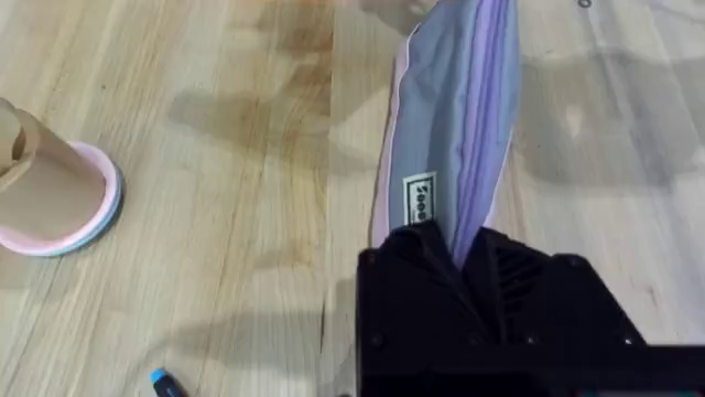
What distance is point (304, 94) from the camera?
315 millimetres

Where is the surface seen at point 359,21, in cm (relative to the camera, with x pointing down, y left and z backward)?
(-15.6, -0.9, -34.6)

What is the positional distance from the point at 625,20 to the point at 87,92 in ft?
1.491

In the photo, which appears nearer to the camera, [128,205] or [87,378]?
[87,378]

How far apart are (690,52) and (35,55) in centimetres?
54.3

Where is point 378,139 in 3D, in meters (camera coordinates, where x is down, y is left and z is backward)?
(-0.047, -0.022, -0.299)

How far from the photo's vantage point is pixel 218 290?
253 mm

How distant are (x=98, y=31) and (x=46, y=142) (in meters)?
0.169

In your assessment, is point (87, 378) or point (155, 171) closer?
point (87, 378)

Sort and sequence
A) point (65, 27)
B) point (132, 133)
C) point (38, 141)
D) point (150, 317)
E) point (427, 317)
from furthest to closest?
1. point (65, 27)
2. point (132, 133)
3. point (150, 317)
4. point (38, 141)
5. point (427, 317)

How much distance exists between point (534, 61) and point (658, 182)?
13.1 centimetres

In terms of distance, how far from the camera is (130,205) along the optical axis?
27.5 centimetres

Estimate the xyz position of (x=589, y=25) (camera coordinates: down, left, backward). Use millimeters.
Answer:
(-154, -210, -350)

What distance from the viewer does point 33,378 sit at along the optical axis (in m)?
0.231

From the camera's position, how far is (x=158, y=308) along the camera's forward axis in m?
0.248

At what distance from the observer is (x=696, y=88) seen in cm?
32.4

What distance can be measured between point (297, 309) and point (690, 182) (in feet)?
0.960

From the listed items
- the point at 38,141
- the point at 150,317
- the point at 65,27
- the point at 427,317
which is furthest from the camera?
the point at 65,27

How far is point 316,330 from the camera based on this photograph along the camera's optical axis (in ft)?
0.802

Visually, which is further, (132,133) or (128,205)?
(132,133)

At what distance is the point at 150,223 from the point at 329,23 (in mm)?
217

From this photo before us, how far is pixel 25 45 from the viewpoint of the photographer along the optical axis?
32.9cm

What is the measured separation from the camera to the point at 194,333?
0.242 metres
